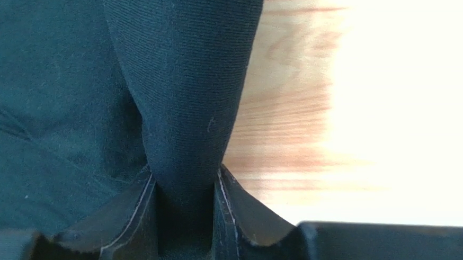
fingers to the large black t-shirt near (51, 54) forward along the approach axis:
0.07 meters
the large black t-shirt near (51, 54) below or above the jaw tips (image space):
above
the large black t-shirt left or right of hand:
left
